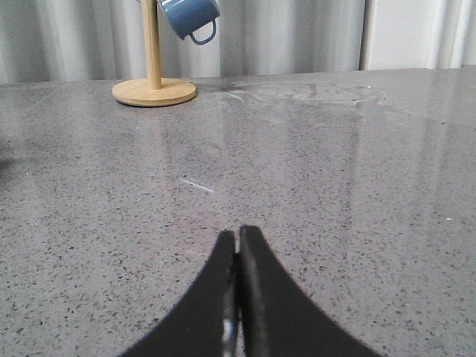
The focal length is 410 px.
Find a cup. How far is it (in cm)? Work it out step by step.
Position in the image: (187, 3)
Edge pixels: (170, 23), (215, 1)
Size in pixels = √((215 − 170)² + (23 − 1)²) = 50 px
Physical size ≈ 6.9 cm
Distance from the camera = focal length × physical size ÷ size in pixels = 410 × 6.9 ÷ 50 = 56.6 cm
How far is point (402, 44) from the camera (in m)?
0.766
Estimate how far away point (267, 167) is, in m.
0.395
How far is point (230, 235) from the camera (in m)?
0.110
